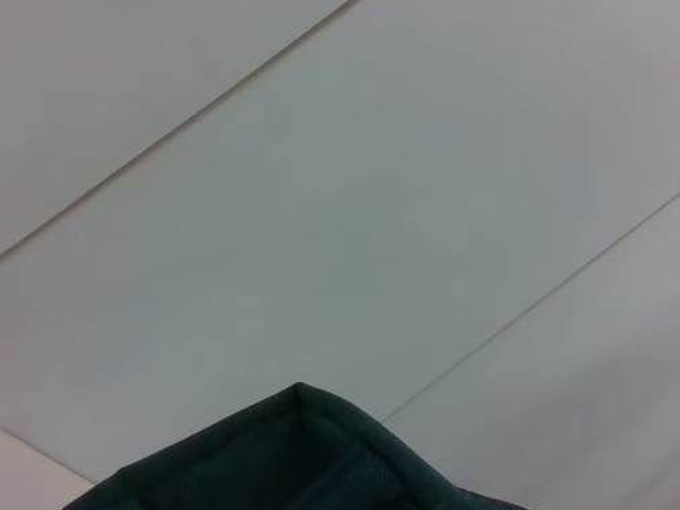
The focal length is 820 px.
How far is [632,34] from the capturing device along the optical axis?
561mm

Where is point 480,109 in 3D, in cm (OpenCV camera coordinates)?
(8.8, -9.2, 52.7)

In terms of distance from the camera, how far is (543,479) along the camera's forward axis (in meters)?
1.002

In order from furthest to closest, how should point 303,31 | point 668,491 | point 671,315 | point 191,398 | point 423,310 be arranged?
point 668,491, point 671,315, point 423,310, point 191,398, point 303,31

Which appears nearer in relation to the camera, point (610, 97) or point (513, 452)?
point (610, 97)

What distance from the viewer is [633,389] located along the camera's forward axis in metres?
0.968

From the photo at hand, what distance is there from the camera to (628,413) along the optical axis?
1.008 m

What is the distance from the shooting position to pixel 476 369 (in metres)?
0.738

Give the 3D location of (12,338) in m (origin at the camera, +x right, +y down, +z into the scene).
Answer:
(-0.178, 0.045, 0.442)

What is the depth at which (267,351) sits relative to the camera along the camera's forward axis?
56.5cm

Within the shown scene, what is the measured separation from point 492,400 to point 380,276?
277mm

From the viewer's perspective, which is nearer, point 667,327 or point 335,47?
point 335,47

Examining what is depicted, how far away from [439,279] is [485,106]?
146 mm

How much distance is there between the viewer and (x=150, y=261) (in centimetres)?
46.0

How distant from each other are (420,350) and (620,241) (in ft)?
0.690

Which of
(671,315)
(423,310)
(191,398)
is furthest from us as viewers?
(671,315)

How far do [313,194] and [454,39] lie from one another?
0.120 meters

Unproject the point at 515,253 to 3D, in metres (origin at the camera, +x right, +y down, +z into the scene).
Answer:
(0.138, -0.001, 0.652)

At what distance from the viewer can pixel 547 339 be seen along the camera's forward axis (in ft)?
2.547

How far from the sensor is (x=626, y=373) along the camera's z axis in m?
0.926

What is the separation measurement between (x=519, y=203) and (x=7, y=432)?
38.3 cm

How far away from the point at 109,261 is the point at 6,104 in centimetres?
11.1

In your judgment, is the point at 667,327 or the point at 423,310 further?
the point at 667,327
